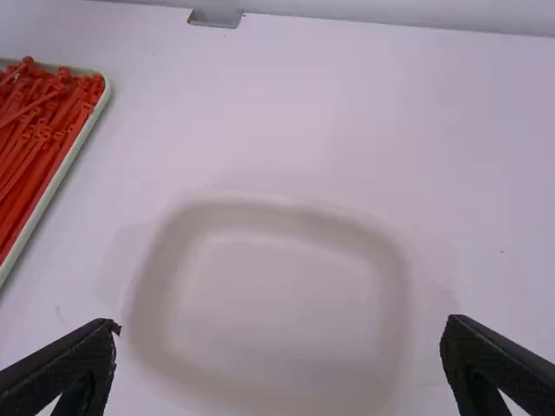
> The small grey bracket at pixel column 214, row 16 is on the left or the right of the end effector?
Hmm, left.
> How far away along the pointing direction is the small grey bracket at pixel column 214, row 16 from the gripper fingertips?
0.425 m from the fingertips.
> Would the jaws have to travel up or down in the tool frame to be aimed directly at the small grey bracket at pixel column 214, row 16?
It's up.
